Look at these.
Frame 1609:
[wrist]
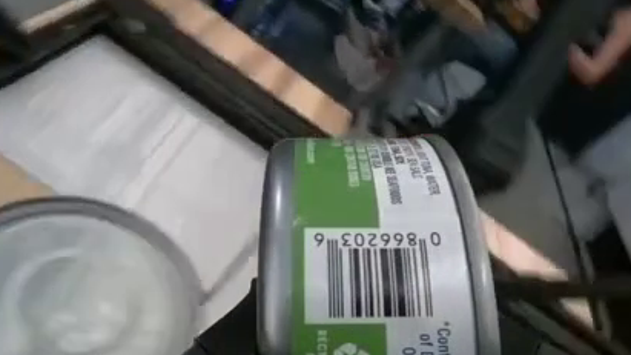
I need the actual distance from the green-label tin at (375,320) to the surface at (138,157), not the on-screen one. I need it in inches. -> 14.8
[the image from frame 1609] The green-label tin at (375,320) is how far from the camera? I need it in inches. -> 2.6
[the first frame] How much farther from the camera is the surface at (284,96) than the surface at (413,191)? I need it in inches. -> 20.1
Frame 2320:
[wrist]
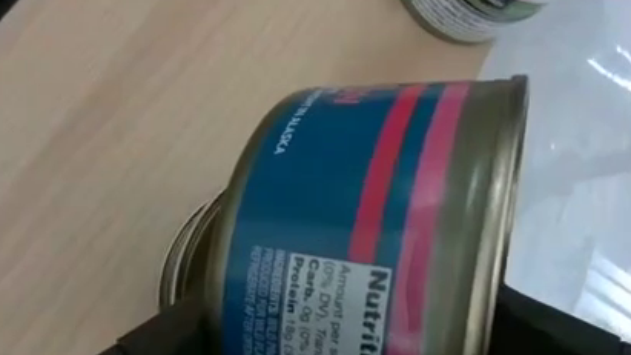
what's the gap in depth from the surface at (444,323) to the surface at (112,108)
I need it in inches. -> 6.0
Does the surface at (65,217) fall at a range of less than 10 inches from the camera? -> yes
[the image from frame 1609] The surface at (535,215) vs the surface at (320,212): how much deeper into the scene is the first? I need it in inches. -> 116.1
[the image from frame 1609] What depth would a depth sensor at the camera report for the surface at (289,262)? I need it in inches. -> 2.8
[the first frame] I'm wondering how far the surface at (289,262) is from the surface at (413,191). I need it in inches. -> 0.9
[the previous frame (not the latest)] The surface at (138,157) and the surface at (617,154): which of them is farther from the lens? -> surface at (617,154)
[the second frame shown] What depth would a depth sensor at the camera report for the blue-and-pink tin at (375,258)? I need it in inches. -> 3.0
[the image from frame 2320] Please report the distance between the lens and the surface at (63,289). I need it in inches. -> 8.0
